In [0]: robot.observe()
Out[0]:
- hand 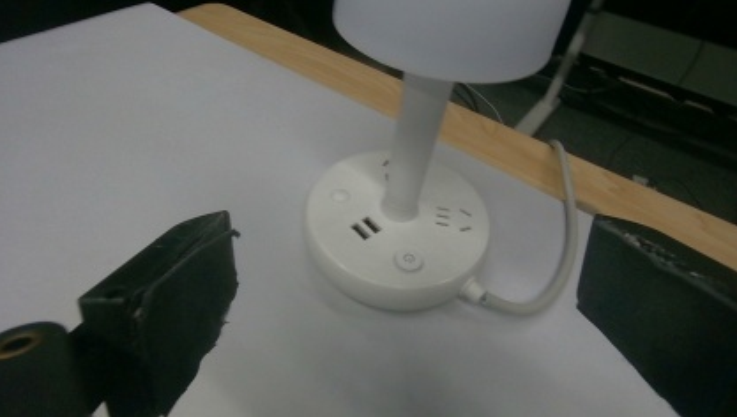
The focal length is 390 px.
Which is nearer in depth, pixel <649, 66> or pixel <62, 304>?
pixel <62, 304>
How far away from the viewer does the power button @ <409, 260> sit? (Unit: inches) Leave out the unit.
8.5
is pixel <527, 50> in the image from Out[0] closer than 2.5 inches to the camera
No.
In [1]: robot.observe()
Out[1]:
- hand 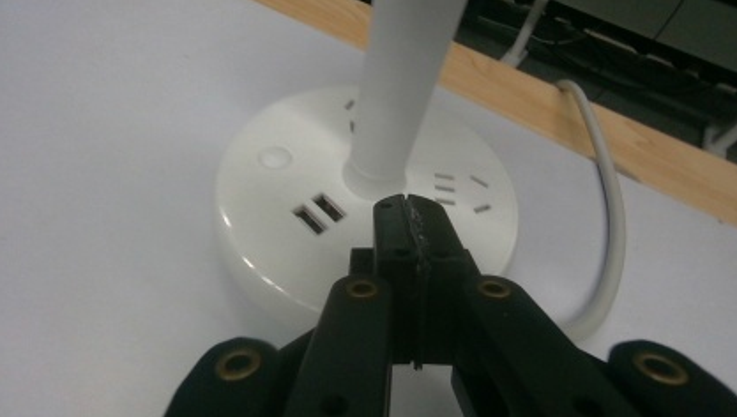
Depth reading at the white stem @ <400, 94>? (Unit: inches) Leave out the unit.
4.3
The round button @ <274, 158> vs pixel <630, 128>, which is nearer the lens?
round button @ <274, 158>
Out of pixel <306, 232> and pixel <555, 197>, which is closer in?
pixel <306, 232>
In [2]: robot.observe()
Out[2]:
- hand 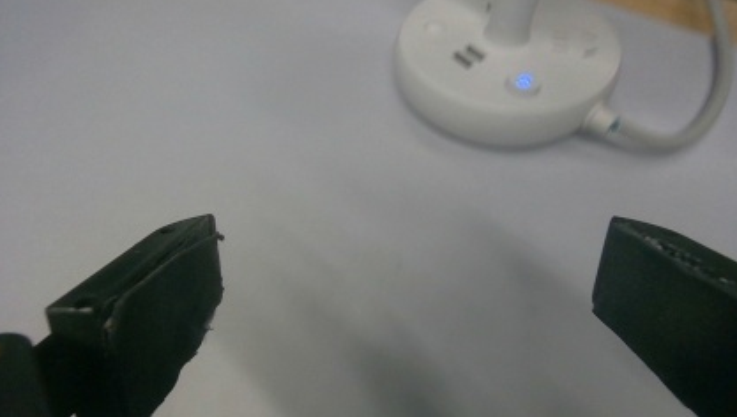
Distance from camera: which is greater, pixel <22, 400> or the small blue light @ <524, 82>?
small blue light @ <524, 82>
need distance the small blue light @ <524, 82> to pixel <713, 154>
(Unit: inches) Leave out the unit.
4.2
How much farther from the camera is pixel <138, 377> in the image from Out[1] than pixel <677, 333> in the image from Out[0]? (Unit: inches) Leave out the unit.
2.2
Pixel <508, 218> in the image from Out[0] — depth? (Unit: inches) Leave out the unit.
11.3
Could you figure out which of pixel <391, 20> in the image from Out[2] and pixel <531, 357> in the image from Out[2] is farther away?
pixel <391, 20> in the image from Out[2]
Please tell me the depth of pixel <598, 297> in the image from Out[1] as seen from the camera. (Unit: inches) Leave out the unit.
6.2
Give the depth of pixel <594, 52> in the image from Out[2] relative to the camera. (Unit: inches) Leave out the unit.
7.7
